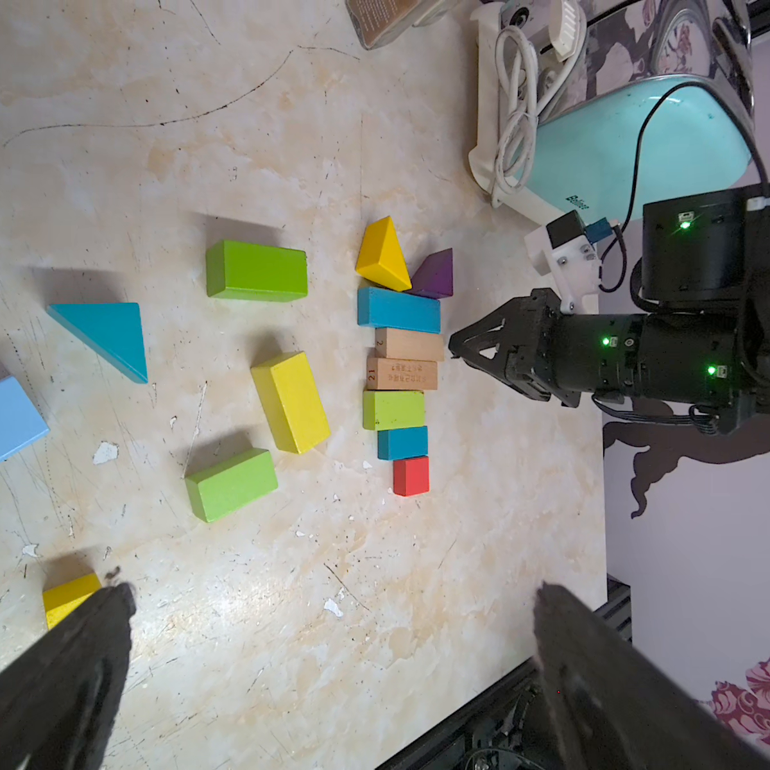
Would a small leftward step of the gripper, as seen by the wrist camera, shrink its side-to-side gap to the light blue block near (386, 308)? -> No
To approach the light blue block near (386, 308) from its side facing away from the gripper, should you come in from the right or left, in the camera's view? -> Right
